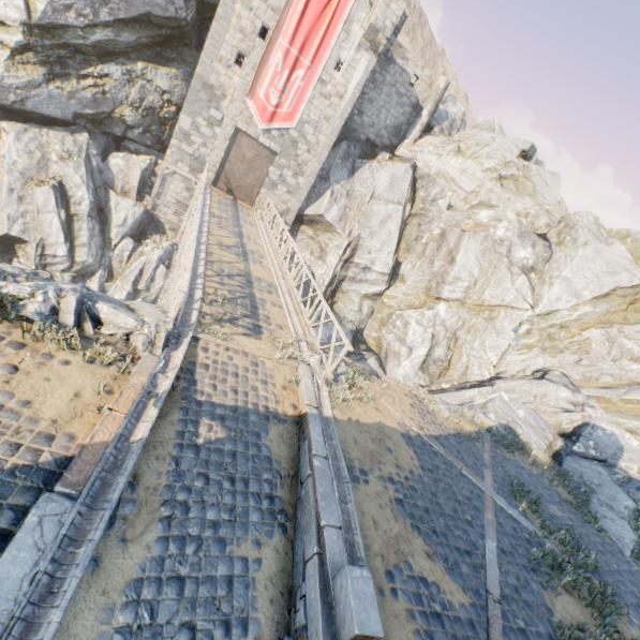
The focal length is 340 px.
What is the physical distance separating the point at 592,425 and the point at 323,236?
1987 cm

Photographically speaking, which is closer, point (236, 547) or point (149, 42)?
point (236, 547)

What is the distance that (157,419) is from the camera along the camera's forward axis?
20.4 feet

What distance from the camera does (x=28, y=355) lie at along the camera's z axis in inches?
209

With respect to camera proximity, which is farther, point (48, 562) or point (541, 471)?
point (541, 471)

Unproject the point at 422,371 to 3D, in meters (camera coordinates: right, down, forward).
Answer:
(6.82, 3.40, 22.51)

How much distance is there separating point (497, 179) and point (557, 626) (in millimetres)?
27404

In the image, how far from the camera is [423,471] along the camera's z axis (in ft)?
27.8

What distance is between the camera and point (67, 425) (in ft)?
16.1

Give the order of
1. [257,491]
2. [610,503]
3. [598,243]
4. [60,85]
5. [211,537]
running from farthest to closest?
[598,243]
[60,85]
[610,503]
[257,491]
[211,537]

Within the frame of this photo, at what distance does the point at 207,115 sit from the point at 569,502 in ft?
84.4

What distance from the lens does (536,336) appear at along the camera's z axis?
21080mm

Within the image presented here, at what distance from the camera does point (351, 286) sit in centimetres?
2612

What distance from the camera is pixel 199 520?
213 inches

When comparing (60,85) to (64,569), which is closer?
(64,569)

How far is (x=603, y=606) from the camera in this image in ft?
24.1

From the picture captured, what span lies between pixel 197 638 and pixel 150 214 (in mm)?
23546

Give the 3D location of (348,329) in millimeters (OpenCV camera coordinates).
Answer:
(2111, 693, 24696)

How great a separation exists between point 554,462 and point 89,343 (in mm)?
16390

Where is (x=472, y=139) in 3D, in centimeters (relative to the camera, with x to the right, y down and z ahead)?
(1242, -1466, 2782)

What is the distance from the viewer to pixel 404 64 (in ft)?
81.2

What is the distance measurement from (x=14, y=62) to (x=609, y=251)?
1387 inches

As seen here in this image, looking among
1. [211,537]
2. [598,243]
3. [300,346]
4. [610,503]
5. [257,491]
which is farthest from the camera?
[598,243]
